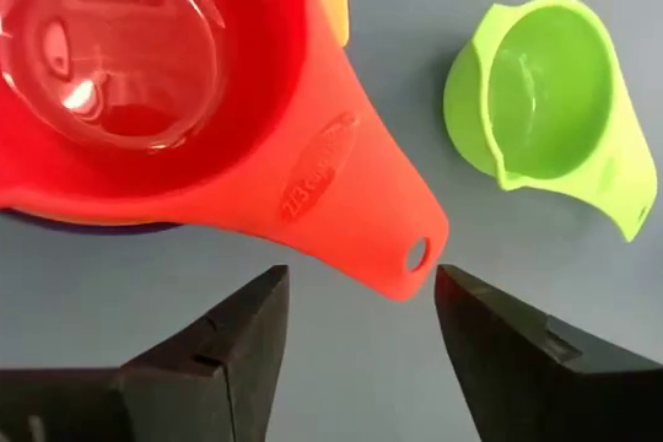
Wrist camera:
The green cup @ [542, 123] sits 119 millimetres from the gripper's fingertips.
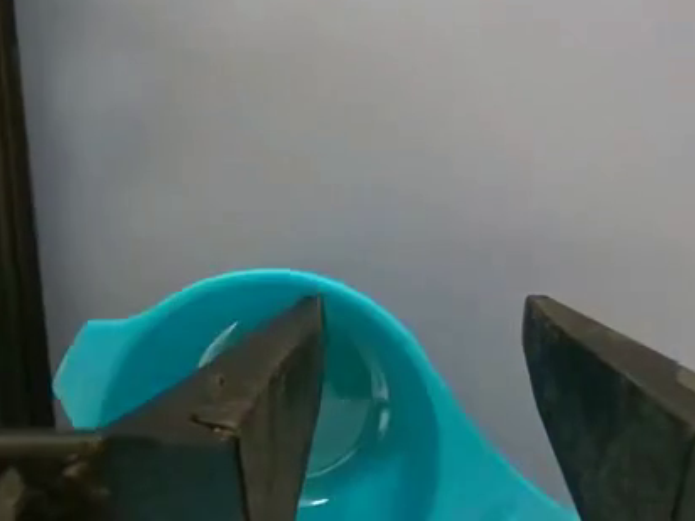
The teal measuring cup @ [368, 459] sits 50 millimetres from the gripper's fingertips.
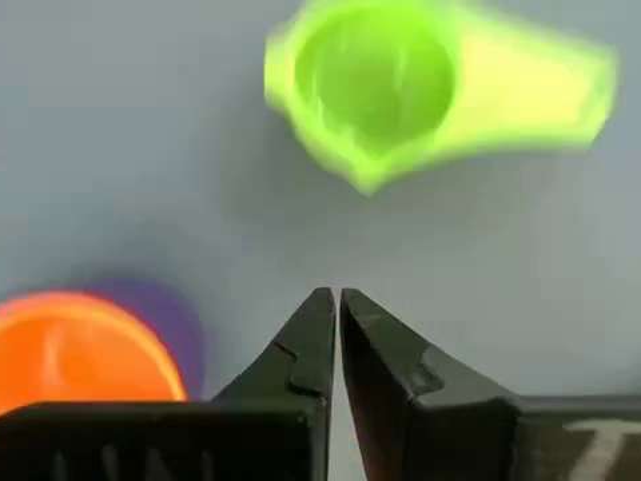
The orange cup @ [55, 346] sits 121 millimetres from the gripper's fingertips.
